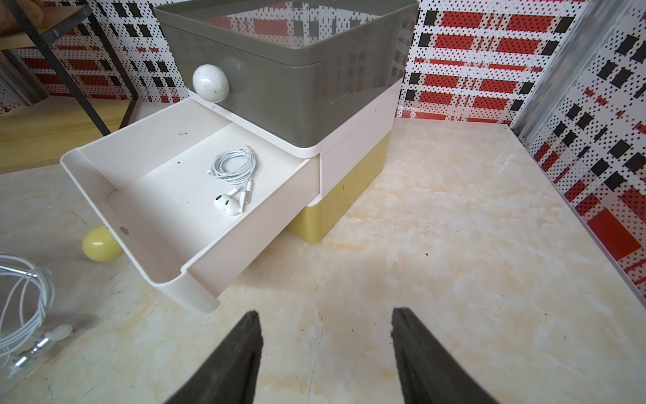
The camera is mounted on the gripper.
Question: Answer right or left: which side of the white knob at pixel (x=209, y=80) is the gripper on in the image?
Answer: Right.

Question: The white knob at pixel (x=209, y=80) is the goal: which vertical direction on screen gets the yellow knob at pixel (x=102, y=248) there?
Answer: Up.

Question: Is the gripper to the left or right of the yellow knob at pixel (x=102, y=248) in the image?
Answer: Right.

